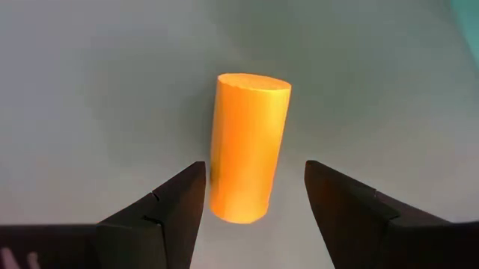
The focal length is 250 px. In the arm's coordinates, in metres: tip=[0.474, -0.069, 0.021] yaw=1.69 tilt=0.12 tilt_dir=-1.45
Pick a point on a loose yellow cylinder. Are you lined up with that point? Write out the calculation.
Loose yellow cylinder: at (249, 146)
Where the gripper would land: (261, 175)
Offset right in the image ≈ -0.005 m
Offset up in the image ≈ 0.018 m
Image right, in the arm's axes = (cos(yaw), sin(yaw)) = (cos(1.69), sin(1.69)) = (-0.119, 0.993)
Image up, in the arm's axes = (-sin(yaw), cos(yaw)) = (-0.993, -0.119)
Move = offset right × image right + offset up × image up = -0.005 × (-0.119, 0.993) + 0.018 × (-0.993, -0.119) = (-0.017, -0.007) m
New position = tip + move = (0.474, -0.069) + (-0.017, -0.007) = (0.457, -0.076) m
Distance to move = √((-0.017)² + (-0.007)²) = 0.018 m
Lined up (within 0.02 m)? 0.018 < 0.02, so yes
